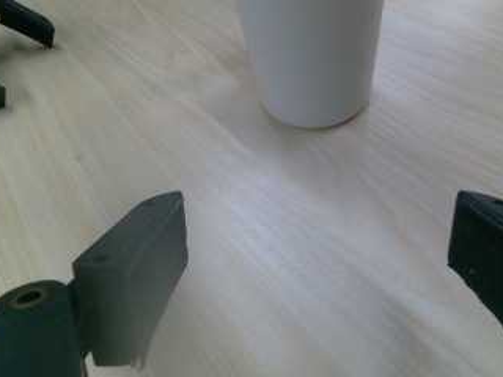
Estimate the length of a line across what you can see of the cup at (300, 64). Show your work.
Physical size ≈ 6.6 cm
Edges: (252, 64), (374, 64)
Size in pixels = 374 − 252 = 122 px
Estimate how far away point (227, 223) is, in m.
0.175
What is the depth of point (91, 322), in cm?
6.5
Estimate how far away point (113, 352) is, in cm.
6.7
